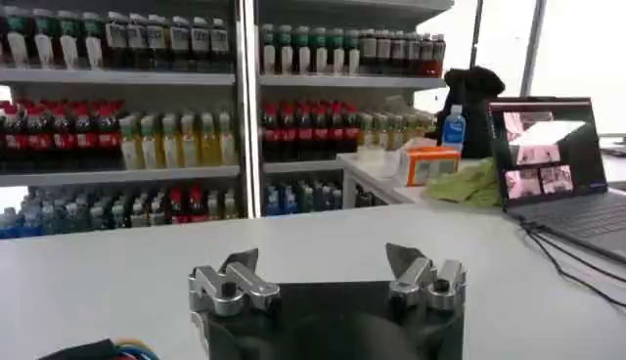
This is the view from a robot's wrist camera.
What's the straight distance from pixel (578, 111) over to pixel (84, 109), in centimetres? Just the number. 158
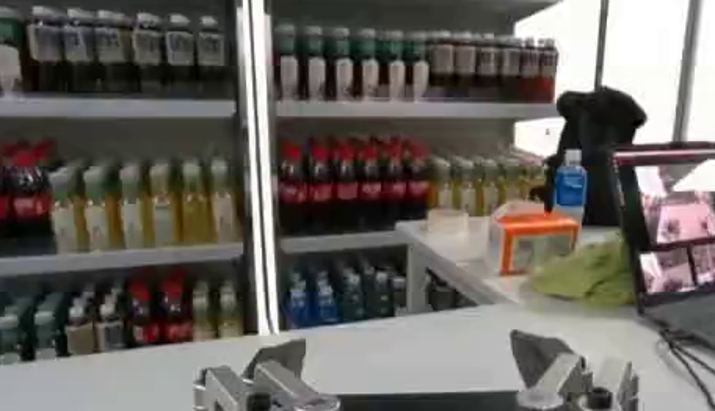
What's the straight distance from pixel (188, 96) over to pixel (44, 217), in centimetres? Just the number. 45
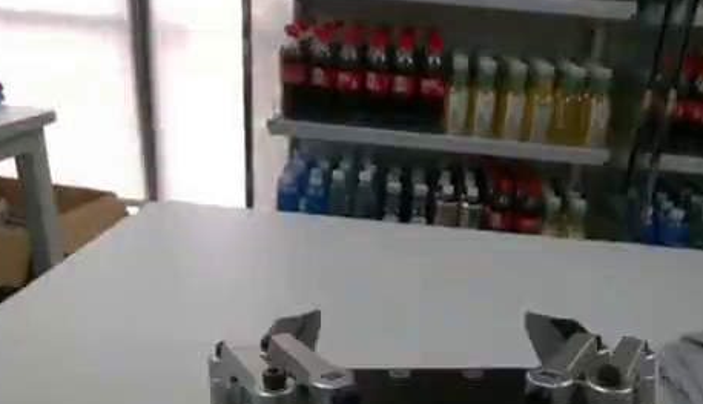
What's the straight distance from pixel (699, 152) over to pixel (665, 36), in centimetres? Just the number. 37
